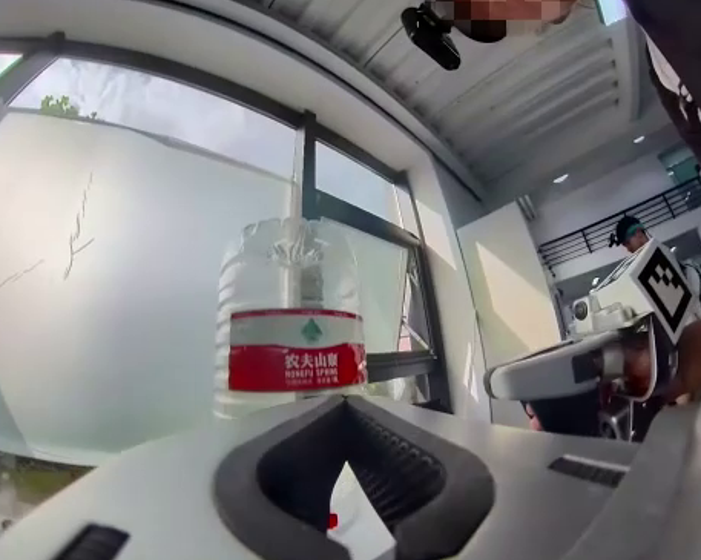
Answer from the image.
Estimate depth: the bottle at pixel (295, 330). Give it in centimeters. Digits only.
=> 27.0
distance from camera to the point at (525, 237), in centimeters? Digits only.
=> 107.7
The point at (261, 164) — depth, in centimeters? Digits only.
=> 103.3
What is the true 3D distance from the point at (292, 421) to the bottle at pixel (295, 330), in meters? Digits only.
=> 0.197
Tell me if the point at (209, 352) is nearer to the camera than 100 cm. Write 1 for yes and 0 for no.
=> 1
